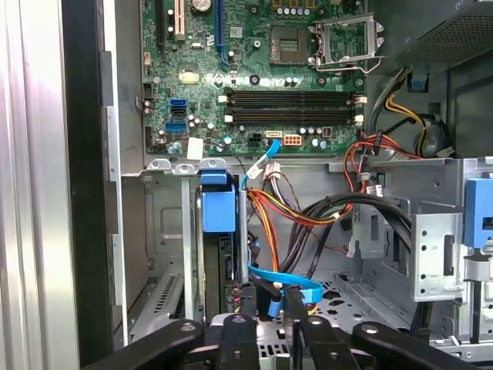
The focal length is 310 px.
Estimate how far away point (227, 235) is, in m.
0.206
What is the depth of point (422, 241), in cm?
20.7
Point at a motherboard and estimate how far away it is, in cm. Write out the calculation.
Location: (232, 79)
Edge pixels: (142, 79), (363, 79)
Size in pixels = 363 − 142 = 221 px
Actual size ≈ 24.7 cm
Depth = focal length × actual size ÷ size in pixels = 310 × 24.7 ÷ 221 = 34.6 cm
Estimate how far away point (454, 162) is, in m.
0.216
